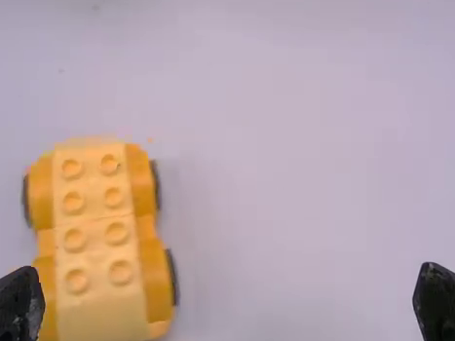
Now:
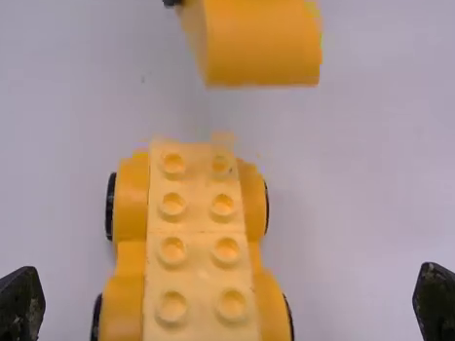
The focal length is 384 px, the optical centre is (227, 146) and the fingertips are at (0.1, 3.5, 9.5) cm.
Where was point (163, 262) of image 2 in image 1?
[67, 249]
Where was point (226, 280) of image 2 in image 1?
[116, 254]
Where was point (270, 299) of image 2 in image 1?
[153, 259]
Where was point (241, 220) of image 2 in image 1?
[129, 204]
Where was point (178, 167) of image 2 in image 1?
[75, 170]
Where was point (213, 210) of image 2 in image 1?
[105, 202]
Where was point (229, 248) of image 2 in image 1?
[119, 229]
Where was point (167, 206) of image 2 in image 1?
[68, 203]
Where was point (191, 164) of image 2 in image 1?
[86, 166]
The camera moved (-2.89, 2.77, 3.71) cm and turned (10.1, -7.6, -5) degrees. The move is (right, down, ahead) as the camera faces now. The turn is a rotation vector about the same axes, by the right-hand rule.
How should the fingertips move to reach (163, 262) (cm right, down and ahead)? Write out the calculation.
In image 1: (67, 249)
Lens distortion: small
With the camera's turn undone = (67, 249) rotated by (-10.1, 7.6, 5) degrees = (105, 306)
Parallax in x = 105 - 163 = -58 px
Pixels from centre = 105 - 227 = -122 px
Depth = (focal length * move right - pixels from centre * move ahead) / parallax = (384 * (-2.89) - (-122) * 3.71) / (-58) = (-1109.76 - (-452.62)) / (-58) = -657.14 / (-58) = 11.3 cm
Right of the camera = (x - centre x) * depth / focal length = (163 - 227) * 11.3 / 384 = -1.9 cm
Down from the camera = (y - centre y) * depth / focal length = (262 - 146) * 11.3 / 384 = 3.4 cm
Offset = (right, down, depth) - fingertips = (-1.9, 3.4, 11.3) - (0.1, 3.5, 9.5) = (-2.0, -0.1, 1.8) cm
Between the fingers? no
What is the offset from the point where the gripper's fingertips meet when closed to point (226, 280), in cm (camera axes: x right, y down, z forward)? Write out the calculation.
In image 1: (116, 254)
Lens distortion: small
With the camera's turn undone = (116, 254) rotated by (-10.1, 7.6, 5) degrees = (152, 318)
Parallax in x = 152 - 226 = -74 px
Pixels from centre = 152 - 227 = -75 px
Depth = (focal length * move right - pixels from centre * move ahead) / parallax = (384 * (-2.89) - (-75) * 3.71) / (-74) = (-1109.76 - (-278.25)) / (-74) = -831.51 / (-74) = 11.2 cm
Right of the camera = (x - centre x) * depth / focal length = (226 - 227) * 11.2 / 384 = 0.0 cm
Down from the camera = (y - centre y) * depth / focal length = (280 - 146) * 11.2 / 384 = 3.9 cm
Offset = (right, down, depth) - fingertips = (0.0, 3.9, 11.2) - (0.1, 3.5, 9.5) = (-0.1, 0.4, 1.7) cm
Between the fingers? maybe
